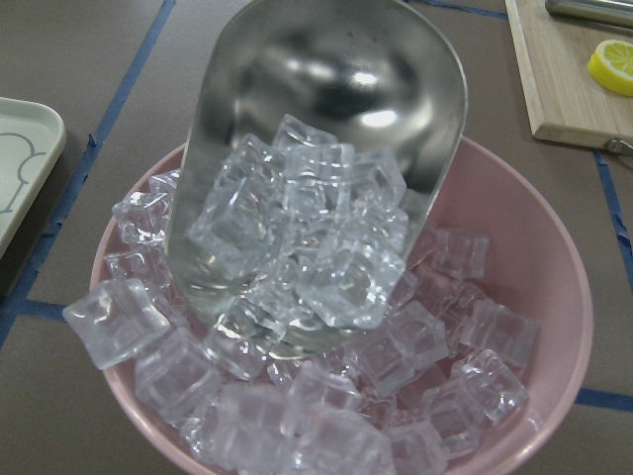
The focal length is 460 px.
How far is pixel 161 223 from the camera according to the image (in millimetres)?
206

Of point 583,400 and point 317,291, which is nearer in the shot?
point 317,291

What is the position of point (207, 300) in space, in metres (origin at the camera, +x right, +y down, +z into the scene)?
(-0.039, 0.021, 0.164)

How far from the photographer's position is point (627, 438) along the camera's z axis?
0.265 m

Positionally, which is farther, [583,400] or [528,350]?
[583,400]

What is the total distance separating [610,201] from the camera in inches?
14.25

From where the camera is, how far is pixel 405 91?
0.665ft

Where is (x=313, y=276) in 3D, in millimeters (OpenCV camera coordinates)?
(-1, 13, 167)

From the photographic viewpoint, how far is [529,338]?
222 millimetres

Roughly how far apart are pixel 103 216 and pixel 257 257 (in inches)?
7.17

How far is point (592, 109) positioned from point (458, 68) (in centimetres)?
27.5

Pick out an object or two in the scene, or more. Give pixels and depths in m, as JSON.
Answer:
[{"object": "scoop", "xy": [326, 70], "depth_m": 0.204}]

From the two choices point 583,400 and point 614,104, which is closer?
point 583,400

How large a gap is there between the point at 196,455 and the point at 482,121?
34.6 centimetres

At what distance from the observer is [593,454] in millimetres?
258

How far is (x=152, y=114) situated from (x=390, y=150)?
0.240m

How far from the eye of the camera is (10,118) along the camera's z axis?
13.26 inches

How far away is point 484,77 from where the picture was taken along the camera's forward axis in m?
0.425
